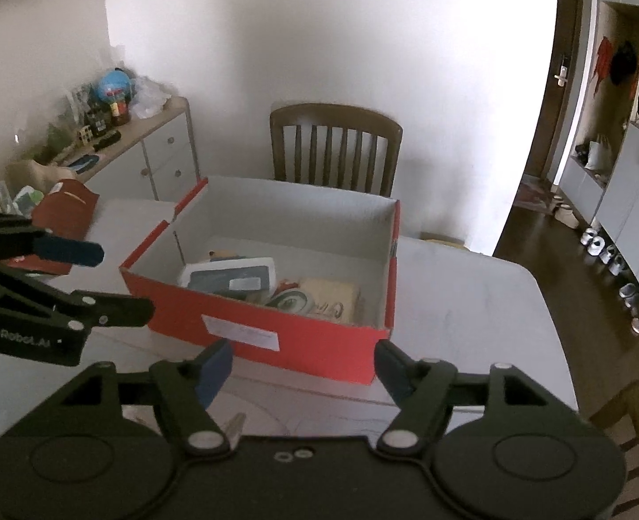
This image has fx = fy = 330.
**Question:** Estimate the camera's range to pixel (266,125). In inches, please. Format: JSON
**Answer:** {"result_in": 44.4}

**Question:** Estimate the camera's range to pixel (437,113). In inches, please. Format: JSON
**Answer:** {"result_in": 38.9}

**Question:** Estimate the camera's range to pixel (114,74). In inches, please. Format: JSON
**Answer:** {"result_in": 36.2}

